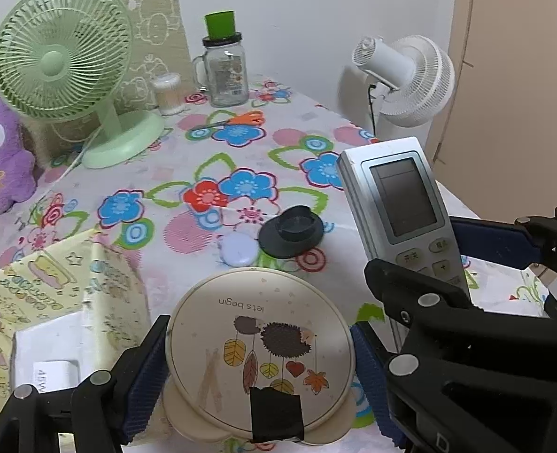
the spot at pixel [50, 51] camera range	9 in
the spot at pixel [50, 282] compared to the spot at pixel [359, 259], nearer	the spot at pixel [50, 282]
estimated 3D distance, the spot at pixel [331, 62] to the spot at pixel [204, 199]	25 in
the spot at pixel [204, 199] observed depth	14 in
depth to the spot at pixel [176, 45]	19 in
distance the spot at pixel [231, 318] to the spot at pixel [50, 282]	8 in
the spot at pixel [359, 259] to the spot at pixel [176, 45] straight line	22 in
